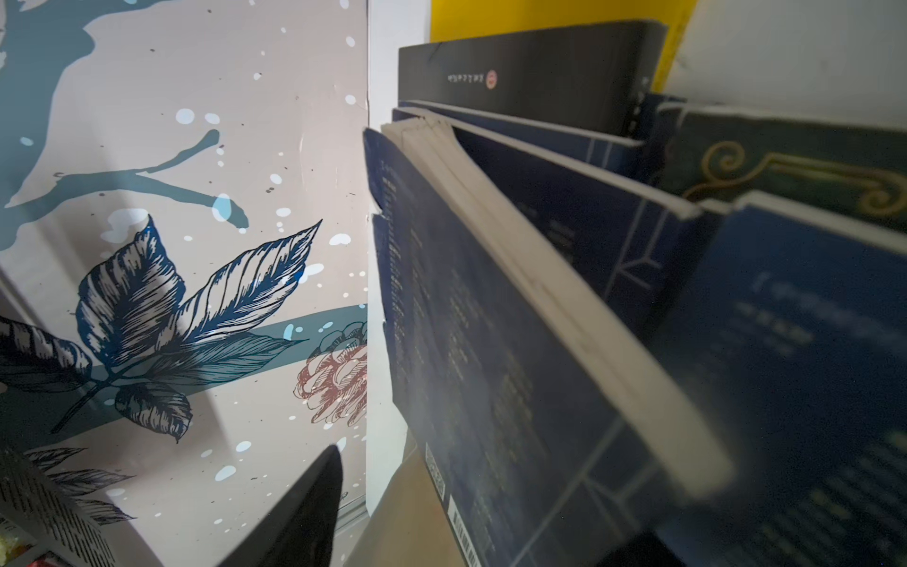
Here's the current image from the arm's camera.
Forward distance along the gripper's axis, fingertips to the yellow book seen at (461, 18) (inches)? 5.8 in
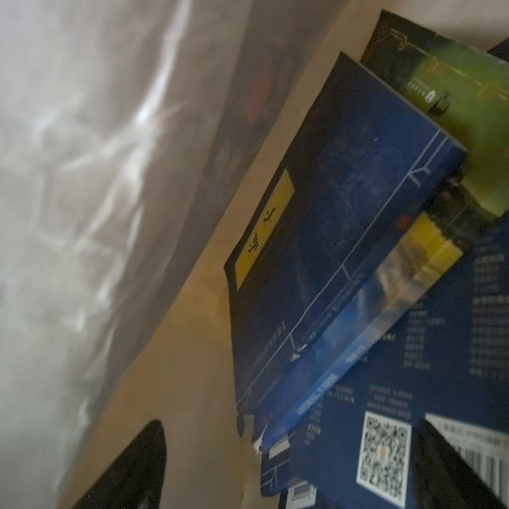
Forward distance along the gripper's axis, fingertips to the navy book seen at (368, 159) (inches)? 4.1 in
